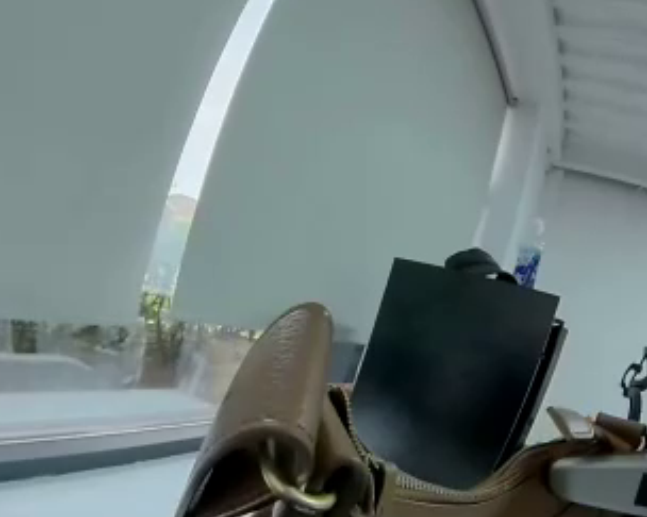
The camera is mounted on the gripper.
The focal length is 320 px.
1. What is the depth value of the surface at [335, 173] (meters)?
0.902 meters.
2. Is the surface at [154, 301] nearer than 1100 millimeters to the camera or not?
Yes
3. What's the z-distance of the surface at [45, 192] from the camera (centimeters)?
The depth is 43.2 centimeters.
